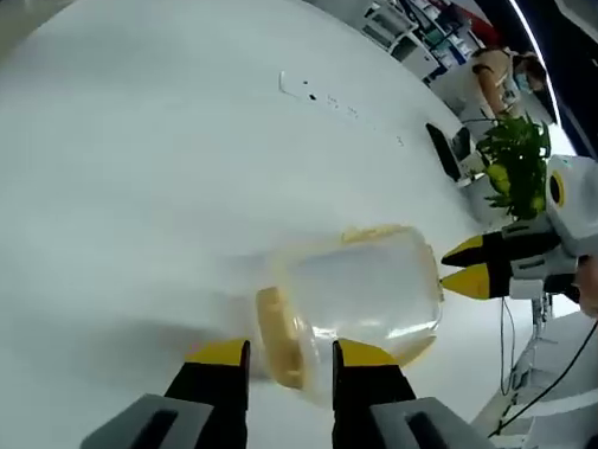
white table pixel: x=130, y=170
